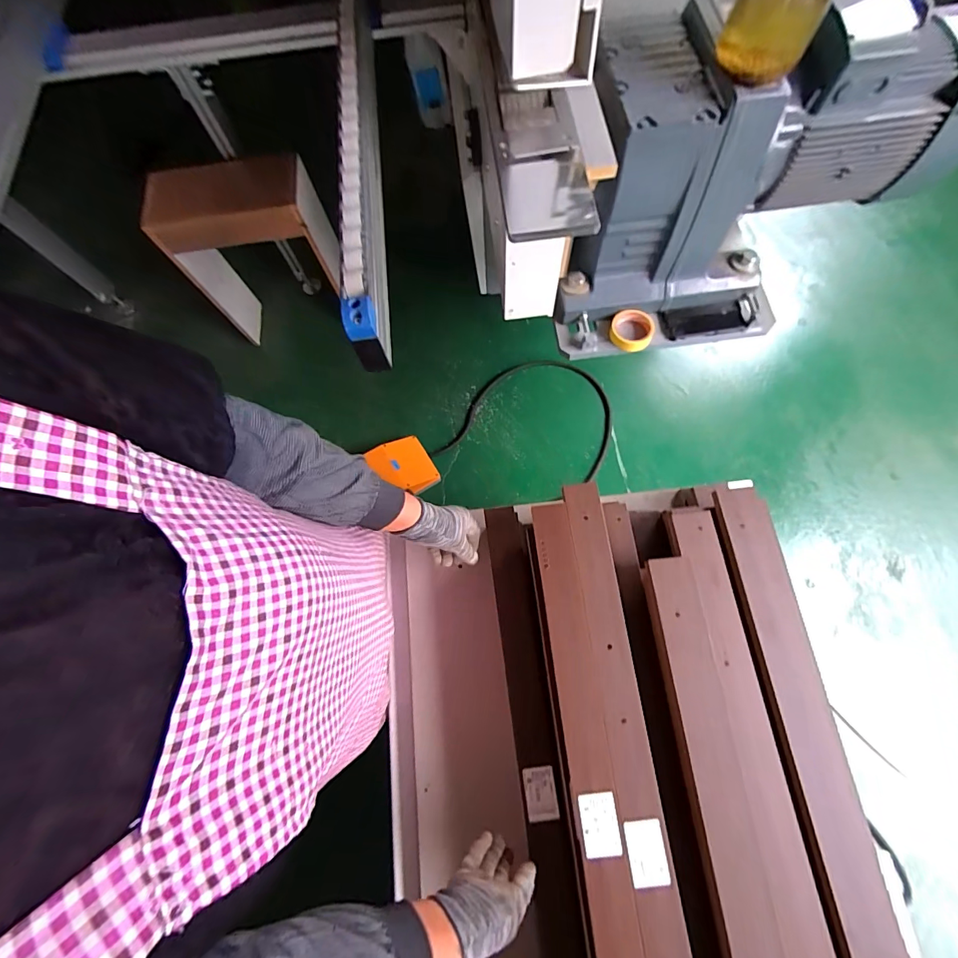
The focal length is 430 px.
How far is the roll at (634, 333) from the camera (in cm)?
94.0
